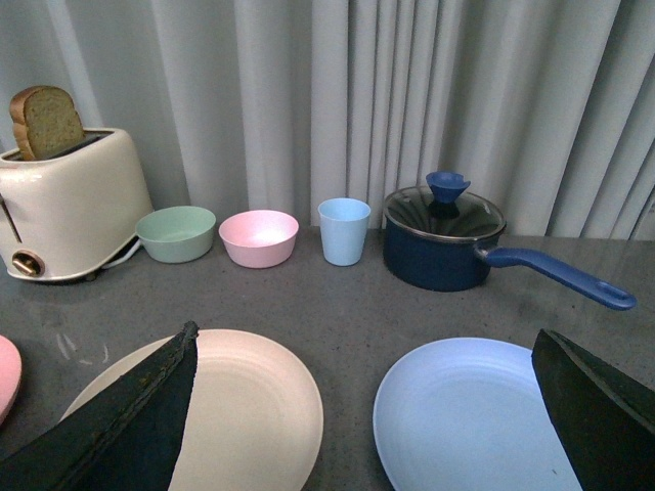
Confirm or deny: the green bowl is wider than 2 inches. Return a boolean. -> true
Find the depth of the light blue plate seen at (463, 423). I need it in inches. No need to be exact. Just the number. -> 15
